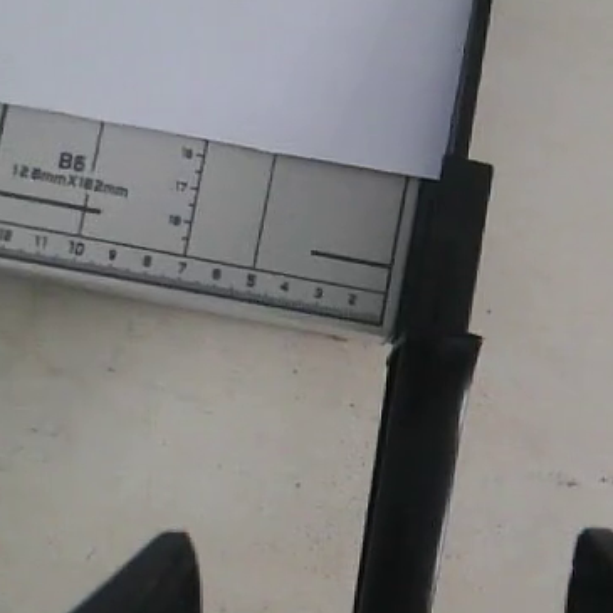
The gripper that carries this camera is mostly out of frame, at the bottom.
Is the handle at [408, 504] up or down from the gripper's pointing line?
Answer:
down
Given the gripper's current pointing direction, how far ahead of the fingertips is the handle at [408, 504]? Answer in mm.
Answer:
67
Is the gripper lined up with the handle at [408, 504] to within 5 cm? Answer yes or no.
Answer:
yes
